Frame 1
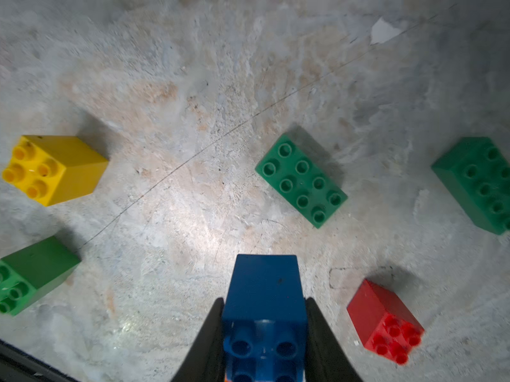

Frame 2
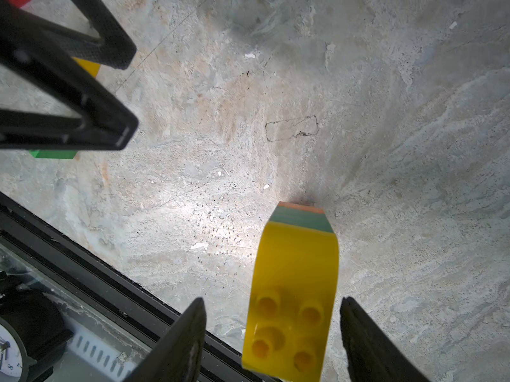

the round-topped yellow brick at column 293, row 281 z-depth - 8.4 centimeters
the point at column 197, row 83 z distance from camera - 24.1 centimeters
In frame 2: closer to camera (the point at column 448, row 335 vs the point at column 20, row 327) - the point at column 448, row 335
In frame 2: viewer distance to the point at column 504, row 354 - 20.6 centimeters
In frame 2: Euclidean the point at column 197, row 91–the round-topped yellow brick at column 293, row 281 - 22.2 centimeters
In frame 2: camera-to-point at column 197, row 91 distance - 24.2 centimeters
